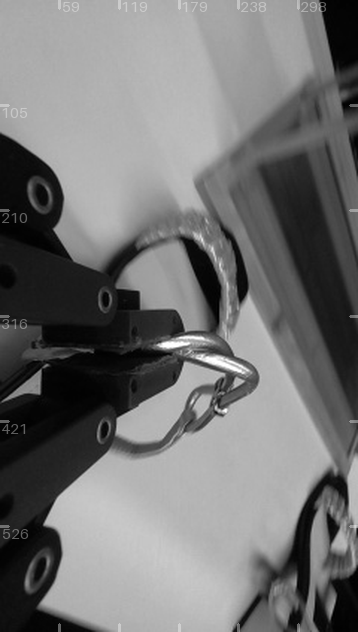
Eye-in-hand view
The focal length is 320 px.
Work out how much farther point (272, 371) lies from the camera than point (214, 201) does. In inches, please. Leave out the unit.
3.4
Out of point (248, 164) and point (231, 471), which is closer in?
point (248, 164)
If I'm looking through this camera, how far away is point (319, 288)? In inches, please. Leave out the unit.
15.0
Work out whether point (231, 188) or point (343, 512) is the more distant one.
point (343, 512)
